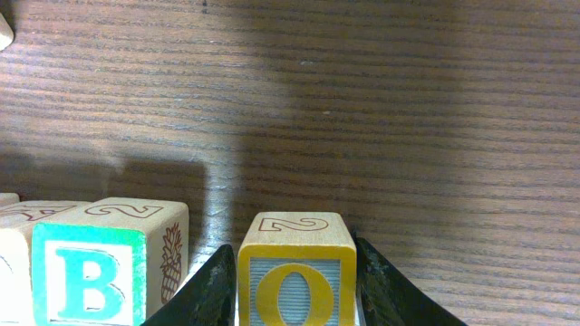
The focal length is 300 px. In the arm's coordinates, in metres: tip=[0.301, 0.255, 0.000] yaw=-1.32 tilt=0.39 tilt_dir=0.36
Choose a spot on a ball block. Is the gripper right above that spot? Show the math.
Ball block: pixel (23, 214)
Spot straight below the gripper: (286, 269)
Error right in the image ~ -0.079 m
Error up in the image ~ 0.018 m
Image right, in the arm's axes = (cos(yaw), sin(yaw)) = (cos(-1.32), sin(-1.32)) = (0.248, -0.969)
Image up, in the arm's axes = (-sin(yaw), cos(yaw)) = (0.969, 0.248)
Move = error right * image right + error up * image up = -0.079 * (0.248, -0.969) + 0.018 * (0.969, 0.248) = (-0.002, 0.081) m
New position = tip + move = (0.301, 0.255) + (-0.002, 0.081) = (0.299, 0.336) m
Length of the move = sqrt((-0.002)**2 + 0.081**2) = 0.081 m
Lined up (within 0.02 m)? 0.081 >= 0.02, so no
